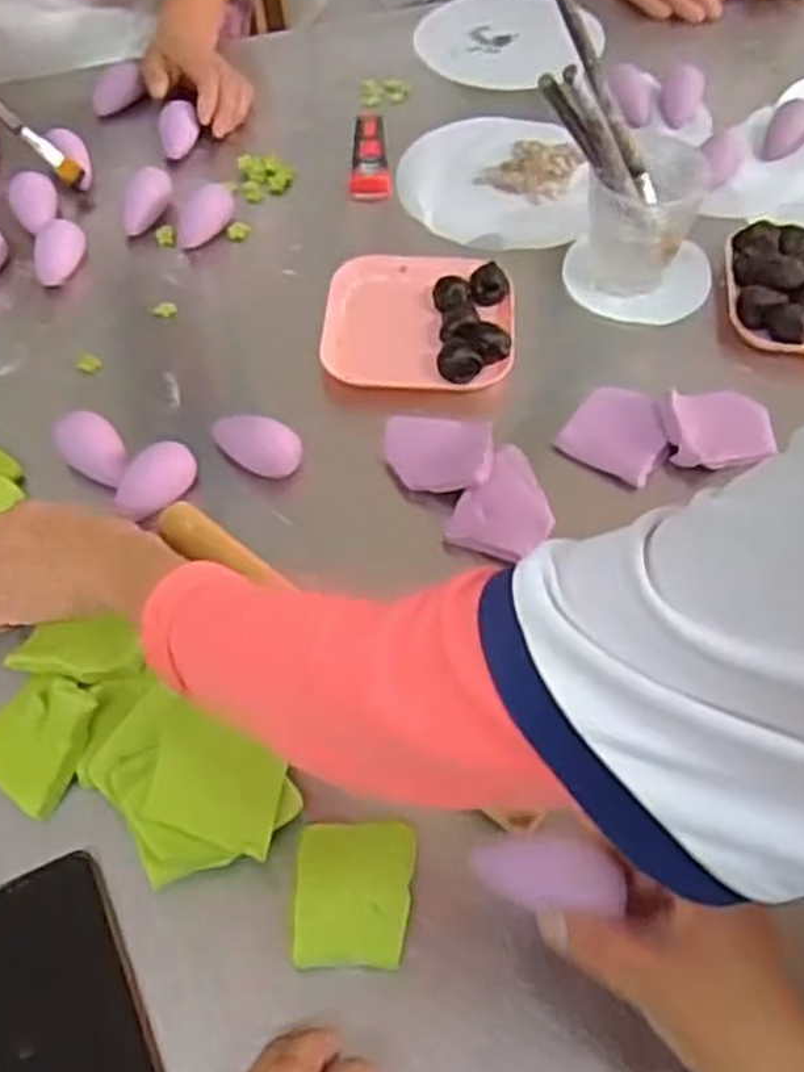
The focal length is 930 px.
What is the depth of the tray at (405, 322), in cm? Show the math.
Edge pixels: (321, 325), (515, 325)
True size ≈ 15.2 cm
Apparent size = 515 − 321 = 194 px
Distance from the camera = focal length × true size ÷ apparent size = 930 × 15.2 ÷ 194 = 72.9 cm
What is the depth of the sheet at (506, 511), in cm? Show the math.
Edge pixels: (520, 450), (448, 544)
True size ≈ 8.0 cm
Apparent size = √((520 − 448)² + (544 − 450)²) = 118 px
Distance from the camera = focal length × true size ÷ apparent size = 930 × 8.0 ÷ 118 = 63.1 cm
